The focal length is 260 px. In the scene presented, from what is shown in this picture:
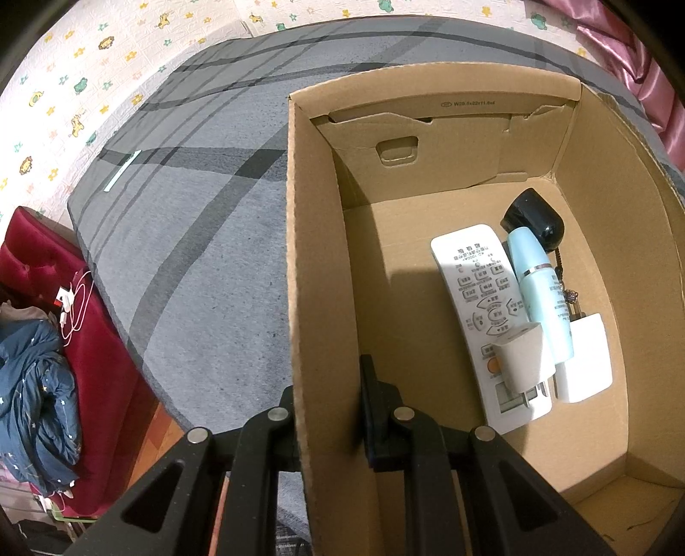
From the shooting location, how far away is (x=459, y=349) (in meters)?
0.156

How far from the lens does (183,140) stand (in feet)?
1.397

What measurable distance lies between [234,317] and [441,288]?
165mm

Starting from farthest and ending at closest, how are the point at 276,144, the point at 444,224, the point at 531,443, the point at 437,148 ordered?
the point at 276,144 → the point at 444,224 → the point at 437,148 → the point at 531,443

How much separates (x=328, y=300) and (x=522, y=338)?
0.098m

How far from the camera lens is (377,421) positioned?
0.254 feet

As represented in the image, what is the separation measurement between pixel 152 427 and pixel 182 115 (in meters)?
1.176

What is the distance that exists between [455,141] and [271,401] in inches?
9.11

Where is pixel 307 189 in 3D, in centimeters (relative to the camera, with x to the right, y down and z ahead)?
(-1.2, -4.4, 10.2)

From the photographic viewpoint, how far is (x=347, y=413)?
86 millimetres

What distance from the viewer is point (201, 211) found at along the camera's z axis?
0.936 ft

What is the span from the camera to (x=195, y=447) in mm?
60

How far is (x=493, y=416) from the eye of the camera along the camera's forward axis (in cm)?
12.4

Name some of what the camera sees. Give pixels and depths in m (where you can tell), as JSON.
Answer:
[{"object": "red cushion", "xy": [94, 364]}, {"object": "white remote", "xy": [480, 300], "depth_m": 0.142}, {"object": "open cardboard box", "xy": [321, 274], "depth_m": 0.095}, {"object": "blue jacket", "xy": [34, 406]}, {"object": "pale blue bottle", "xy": [542, 295], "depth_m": 0.118}]

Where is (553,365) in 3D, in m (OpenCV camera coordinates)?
(0.113, 0.036, 0.100)

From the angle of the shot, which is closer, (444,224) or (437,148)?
(437,148)

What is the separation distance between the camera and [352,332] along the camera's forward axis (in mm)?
107
